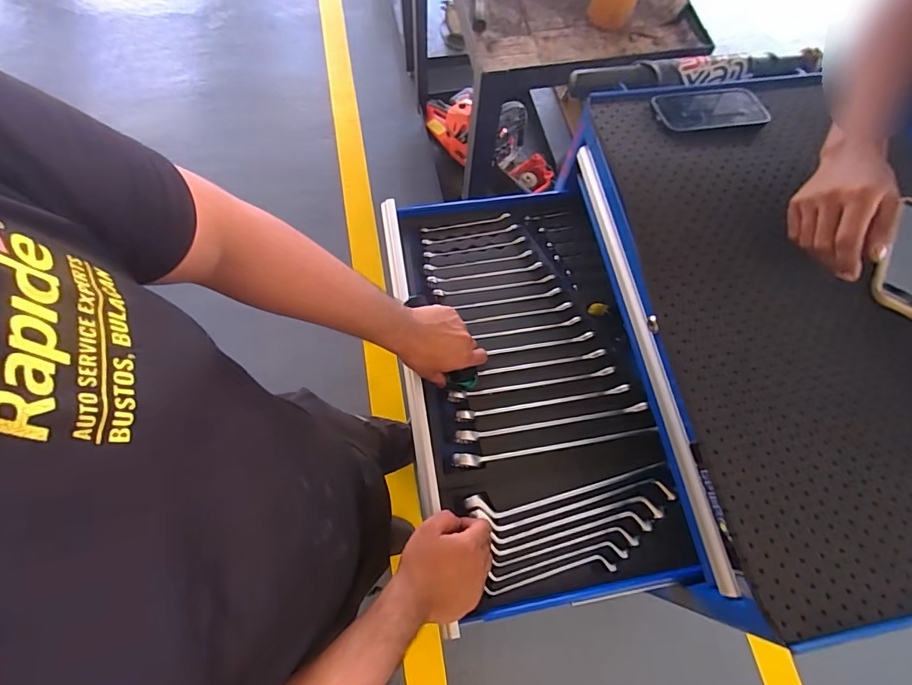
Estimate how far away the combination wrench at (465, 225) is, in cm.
73.2
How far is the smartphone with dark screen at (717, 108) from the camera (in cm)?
61.1
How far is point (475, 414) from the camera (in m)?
0.628
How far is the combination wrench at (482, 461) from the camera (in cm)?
60.7
